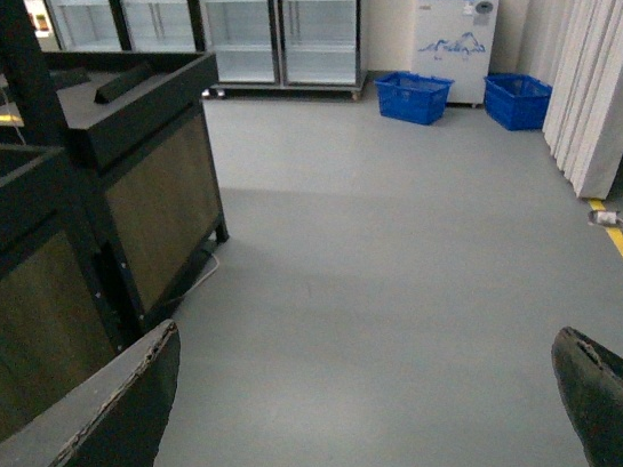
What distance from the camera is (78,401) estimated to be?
7.4 centimetres

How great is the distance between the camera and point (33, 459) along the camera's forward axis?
6.3 cm

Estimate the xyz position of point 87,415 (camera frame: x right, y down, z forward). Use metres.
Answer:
(-0.035, 0.028, 0.071)

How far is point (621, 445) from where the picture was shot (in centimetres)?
7.7

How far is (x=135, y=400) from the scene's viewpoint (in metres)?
0.080

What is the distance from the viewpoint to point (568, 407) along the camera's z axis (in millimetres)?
91

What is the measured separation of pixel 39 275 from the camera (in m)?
0.871

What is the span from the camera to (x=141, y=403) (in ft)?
0.270

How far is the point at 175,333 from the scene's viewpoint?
9.9cm

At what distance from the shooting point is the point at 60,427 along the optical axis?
0.068 m
